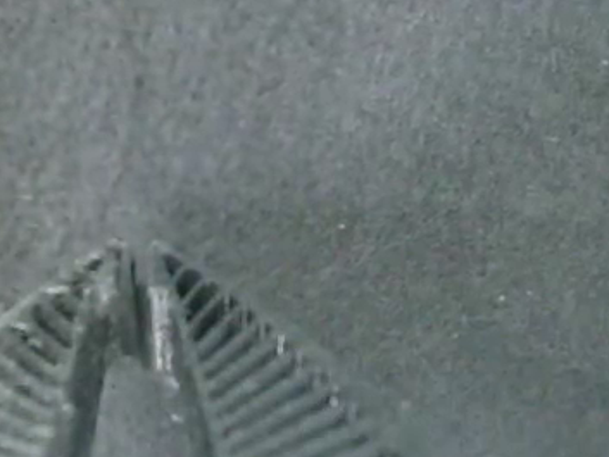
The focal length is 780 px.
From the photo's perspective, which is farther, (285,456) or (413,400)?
(413,400)

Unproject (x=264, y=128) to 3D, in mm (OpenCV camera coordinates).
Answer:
(-7, -18, 138)

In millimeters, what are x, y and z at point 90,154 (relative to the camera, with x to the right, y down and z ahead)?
(-37, -13, 132)

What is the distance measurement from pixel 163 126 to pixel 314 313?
43 millimetres

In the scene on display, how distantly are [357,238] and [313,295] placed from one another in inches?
0.51

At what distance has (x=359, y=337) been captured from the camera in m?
0.147

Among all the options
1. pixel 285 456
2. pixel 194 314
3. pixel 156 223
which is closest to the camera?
pixel 285 456

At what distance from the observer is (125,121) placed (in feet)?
0.435

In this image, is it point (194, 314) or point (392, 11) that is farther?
point (392, 11)

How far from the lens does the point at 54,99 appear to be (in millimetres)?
130

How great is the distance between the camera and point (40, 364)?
0.319ft

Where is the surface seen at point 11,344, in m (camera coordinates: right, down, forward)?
(-0.038, 0.015, 0.100)

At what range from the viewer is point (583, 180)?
0.151 m

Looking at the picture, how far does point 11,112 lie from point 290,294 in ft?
0.193

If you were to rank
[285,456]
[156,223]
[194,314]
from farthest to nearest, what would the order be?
[156,223] → [194,314] → [285,456]

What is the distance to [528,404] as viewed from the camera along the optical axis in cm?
15.5

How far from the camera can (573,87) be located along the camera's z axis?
148mm

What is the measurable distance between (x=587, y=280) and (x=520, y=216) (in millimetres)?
18

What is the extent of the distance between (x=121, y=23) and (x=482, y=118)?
2.62 inches

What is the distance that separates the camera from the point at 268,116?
0.452 ft

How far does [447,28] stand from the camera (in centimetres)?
14.2

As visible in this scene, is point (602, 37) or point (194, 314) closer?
point (194, 314)
